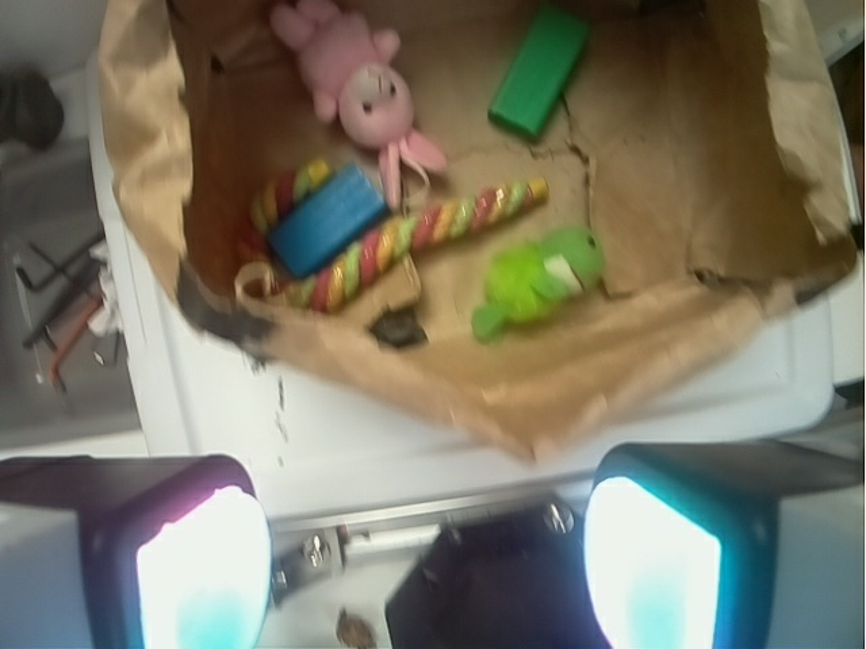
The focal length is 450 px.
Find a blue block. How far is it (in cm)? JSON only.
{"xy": [326, 219], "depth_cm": 22.4}
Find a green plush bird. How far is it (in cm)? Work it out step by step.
Location: (539, 277)
Endpoints: (483, 300), (601, 253)
Size in the image = √((601 − 483)² + (300 − 253)²) = 127 px
Physical size ≈ 6.1 cm
Depth = focal length × physical size ÷ size in the image = 450 × 6.1 ÷ 127 = 21.6 cm
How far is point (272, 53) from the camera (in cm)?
22.3
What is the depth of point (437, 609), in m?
0.225
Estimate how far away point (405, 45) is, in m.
0.231
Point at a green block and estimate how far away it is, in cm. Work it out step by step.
Location: (539, 70)
Endpoints: (512, 58), (564, 84)
Size in the image = √((564 − 512)² + (84 − 58)²) = 58 px
Physical size ≈ 2.9 cm
Depth = focal length × physical size ÷ size in the image = 450 × 2.9 ÷ 58 = 22.5 cm
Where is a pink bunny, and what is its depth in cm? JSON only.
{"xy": [360, 83], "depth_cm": 19.8}
